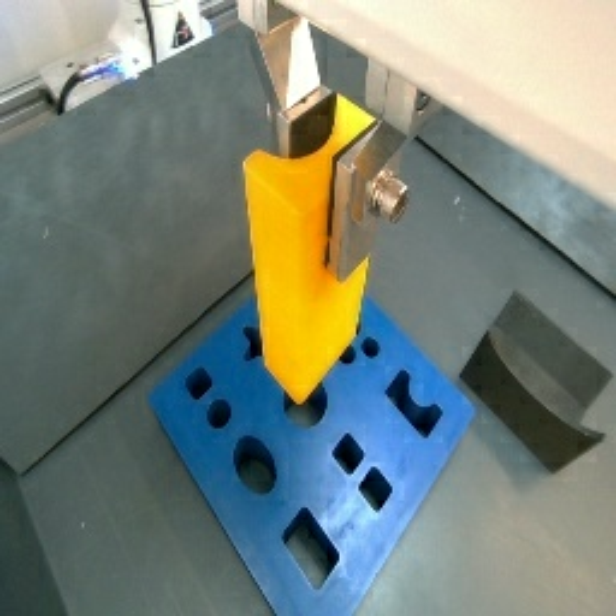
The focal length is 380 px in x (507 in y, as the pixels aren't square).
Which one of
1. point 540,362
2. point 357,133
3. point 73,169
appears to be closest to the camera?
point 357,133

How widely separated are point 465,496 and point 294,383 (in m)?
0.277

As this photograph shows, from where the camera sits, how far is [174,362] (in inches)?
17.00

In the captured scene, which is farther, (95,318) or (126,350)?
(126,350)

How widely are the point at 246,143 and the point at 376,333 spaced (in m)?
0.217

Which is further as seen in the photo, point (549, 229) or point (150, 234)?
point (549, 229)

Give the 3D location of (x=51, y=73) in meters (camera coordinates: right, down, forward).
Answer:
(-0.435, -0.311, 0.652)

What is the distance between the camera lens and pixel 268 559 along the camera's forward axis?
30.3cm

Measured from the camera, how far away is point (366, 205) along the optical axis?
12.1 cm

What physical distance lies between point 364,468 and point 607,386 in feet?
1.061

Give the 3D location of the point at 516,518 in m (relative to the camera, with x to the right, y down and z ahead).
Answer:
(0.215, 0.156, 0.372)

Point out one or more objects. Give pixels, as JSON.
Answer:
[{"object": "slab", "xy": [309, 429]}]

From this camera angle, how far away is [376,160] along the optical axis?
114 mm

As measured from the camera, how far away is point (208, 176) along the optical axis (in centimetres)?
41.3

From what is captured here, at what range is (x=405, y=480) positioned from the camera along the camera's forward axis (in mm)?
335

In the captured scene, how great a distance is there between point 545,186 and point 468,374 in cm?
26.6

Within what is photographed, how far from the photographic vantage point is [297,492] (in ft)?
1.073

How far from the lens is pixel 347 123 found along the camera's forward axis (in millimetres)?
144
